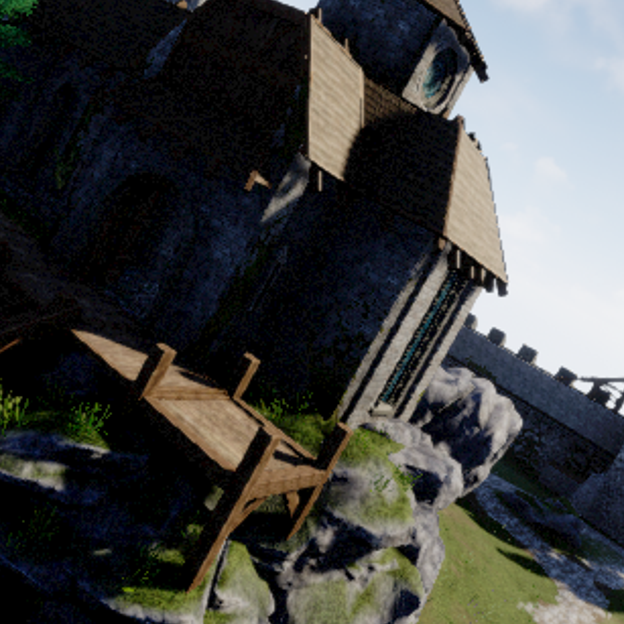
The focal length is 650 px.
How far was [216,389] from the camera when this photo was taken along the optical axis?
1565 centimetres

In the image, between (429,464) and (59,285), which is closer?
(59,285)

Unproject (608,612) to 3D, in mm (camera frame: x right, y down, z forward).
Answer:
(13038, 13045, 28029)

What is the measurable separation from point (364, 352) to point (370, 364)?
642mm

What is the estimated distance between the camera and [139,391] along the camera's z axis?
13.3 m

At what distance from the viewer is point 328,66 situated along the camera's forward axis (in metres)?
16.6

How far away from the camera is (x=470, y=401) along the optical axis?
2376 cm

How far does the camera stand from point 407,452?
19.7 meters

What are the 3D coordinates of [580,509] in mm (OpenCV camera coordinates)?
(17979, 13010, 42541)

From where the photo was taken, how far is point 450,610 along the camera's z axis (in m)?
19.7

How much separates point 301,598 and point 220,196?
9701 mm

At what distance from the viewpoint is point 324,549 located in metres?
15.2

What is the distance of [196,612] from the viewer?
12121mm

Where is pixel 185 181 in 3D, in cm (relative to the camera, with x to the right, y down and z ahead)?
(-318, -341, 1702)

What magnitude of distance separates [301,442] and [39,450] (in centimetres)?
603

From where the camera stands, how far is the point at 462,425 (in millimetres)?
23245

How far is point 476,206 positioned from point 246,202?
7.35 metres

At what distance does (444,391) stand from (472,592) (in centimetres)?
661

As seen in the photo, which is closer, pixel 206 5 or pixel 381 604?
pixel 381 604

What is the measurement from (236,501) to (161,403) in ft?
9.60

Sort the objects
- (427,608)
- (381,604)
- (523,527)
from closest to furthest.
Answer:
1. (381,604)
2. (427,608)
3. (523,527)

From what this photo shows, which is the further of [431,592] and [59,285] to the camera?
[431,592]

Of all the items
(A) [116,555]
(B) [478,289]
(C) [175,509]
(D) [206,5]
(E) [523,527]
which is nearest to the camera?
(A) [116,555]
